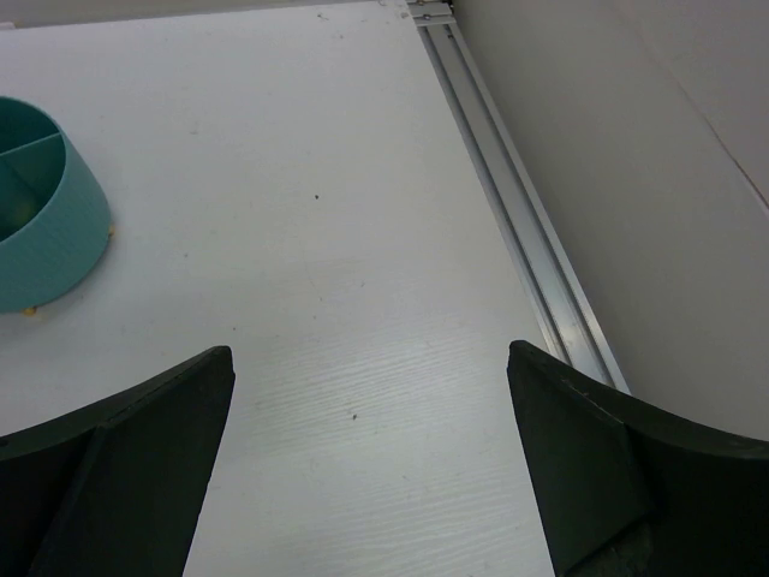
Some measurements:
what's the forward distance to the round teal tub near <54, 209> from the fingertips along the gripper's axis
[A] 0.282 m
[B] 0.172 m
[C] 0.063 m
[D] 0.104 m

B

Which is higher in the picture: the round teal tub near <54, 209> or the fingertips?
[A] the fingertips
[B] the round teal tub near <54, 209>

B

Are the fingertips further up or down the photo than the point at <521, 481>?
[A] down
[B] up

B

